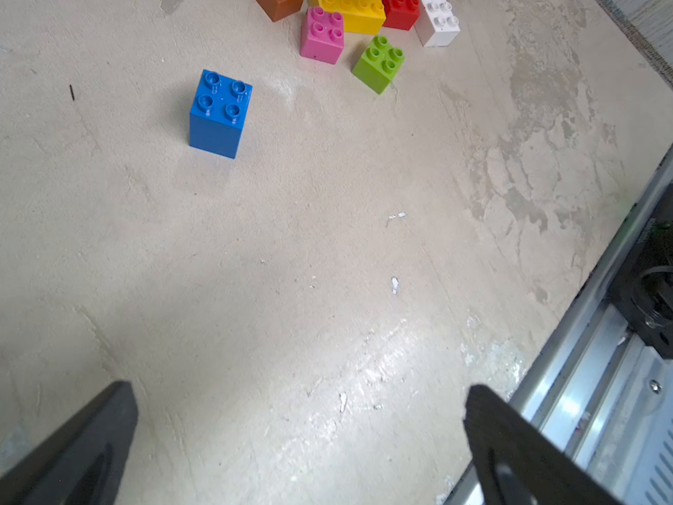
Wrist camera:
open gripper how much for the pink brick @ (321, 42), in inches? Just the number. 1.3
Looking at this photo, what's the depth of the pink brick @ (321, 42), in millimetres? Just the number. 272
